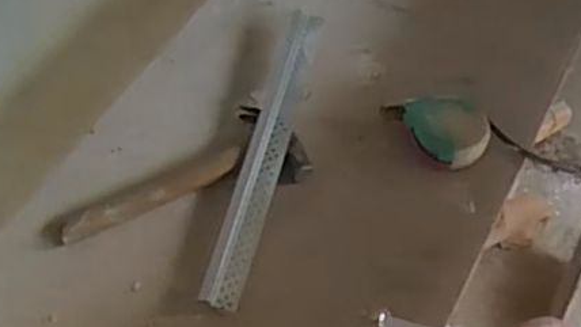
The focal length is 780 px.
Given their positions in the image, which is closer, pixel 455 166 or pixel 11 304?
pixel 11 304

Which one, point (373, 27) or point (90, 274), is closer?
point (90, 274)

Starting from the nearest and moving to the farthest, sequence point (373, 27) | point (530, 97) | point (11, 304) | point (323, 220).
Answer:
point (11, 304)
point (323, 220)
point (530, 97)
point (373, 27)

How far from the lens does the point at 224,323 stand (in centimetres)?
71.8

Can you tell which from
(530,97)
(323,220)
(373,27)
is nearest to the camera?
(323,220)

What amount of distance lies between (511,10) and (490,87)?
12.7cm

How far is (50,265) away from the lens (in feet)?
2.381

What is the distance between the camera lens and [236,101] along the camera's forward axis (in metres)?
0.863

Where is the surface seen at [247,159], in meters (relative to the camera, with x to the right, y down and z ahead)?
(-0.044, -0.004, 0.805)

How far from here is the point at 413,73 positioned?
36.28 inches

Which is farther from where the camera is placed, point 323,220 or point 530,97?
point 530,97

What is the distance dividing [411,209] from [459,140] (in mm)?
87

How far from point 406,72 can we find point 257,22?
18.8 cm

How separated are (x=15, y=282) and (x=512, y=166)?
51.0cm

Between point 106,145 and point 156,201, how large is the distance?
0.092m

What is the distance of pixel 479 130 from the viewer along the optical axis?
2.639 feet

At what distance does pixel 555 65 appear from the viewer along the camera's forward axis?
896 mm

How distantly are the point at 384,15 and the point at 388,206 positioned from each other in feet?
1.005

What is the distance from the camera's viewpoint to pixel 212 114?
2.799 feet

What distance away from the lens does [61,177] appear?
780mm

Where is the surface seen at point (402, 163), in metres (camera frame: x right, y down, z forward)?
(0.116, 0.000, 0.809)

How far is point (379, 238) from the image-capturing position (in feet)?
2.537

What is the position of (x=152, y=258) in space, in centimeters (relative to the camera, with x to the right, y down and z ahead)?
(-13.4, 9.2, 75.3)
